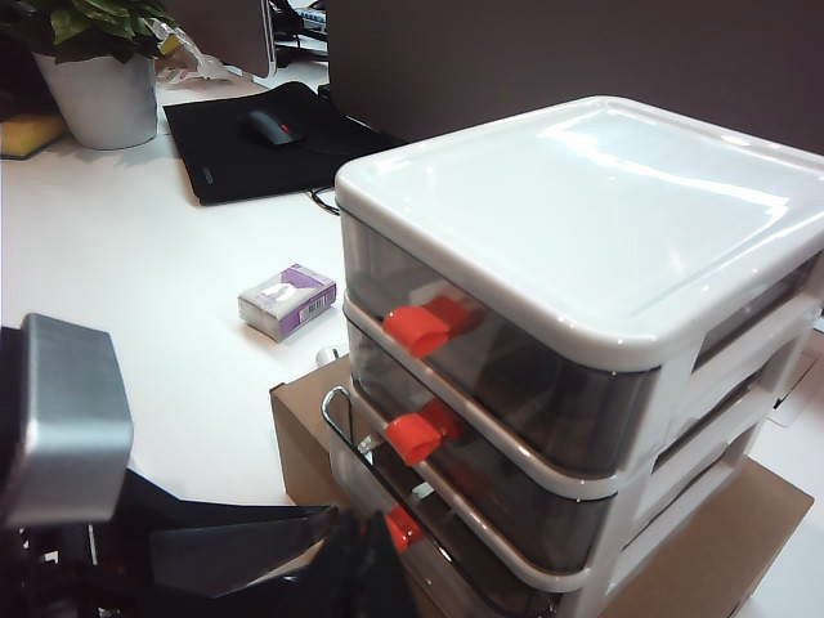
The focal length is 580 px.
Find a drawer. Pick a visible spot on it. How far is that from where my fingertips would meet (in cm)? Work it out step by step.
Where the fingertips would meet: pixel (364, 535), depth ~ 9.6 cm
Drawer: pixel (580, 219), depth ~ 18.9 cm
Ahead = object depth - fingertip depth = 18.9 - 9.6 = 9.3 cm
Right of the fingertips ~ 6.1 cm
Down from the fingertips ~ -6.5 cm
Straight-line distance = sqrt(ahead**2 + right**2 + down**2) = sqrt(9.3**2 + 6.1**2 + (-6.5)**2) = 12.9 cm
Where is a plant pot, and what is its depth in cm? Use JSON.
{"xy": [102, 90], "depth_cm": 80.0}
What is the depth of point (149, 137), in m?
0.894
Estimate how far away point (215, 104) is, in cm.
95.1
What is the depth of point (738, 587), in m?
0.253
